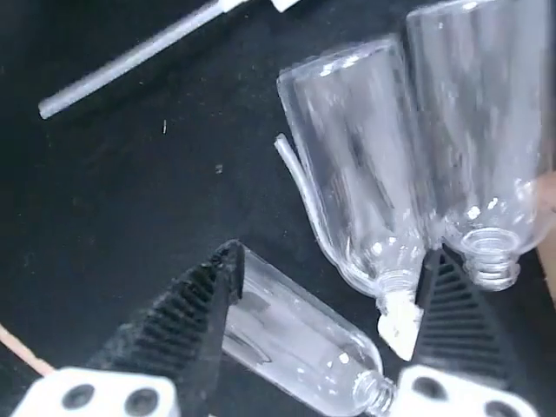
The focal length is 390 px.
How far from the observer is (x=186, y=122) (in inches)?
6.26

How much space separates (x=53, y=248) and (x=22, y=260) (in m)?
0.017

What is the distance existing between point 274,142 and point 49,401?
0.382ft

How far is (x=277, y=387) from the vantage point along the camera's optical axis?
0.206 meters

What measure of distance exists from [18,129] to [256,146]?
95 mm

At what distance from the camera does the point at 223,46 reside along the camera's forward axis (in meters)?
0.148

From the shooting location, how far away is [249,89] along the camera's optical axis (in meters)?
0.154

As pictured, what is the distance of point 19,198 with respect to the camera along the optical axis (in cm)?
17.0

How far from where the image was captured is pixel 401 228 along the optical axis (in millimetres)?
143

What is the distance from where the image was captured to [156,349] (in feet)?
0.287

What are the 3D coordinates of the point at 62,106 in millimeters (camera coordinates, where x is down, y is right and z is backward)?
(-39, -82, -156)

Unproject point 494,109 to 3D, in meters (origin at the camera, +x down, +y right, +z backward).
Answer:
(-0.030, 0.070, -0.125)

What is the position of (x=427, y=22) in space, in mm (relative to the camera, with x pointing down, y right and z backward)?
(-55, 47, -121)

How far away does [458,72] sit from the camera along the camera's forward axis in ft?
0.403

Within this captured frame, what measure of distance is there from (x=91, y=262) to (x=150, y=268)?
27mm

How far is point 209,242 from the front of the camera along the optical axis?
178 mm

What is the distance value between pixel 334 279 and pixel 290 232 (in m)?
0.032

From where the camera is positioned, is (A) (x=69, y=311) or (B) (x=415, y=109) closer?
(B) (x=415, y=109)

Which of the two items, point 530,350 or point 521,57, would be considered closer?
point 521,57
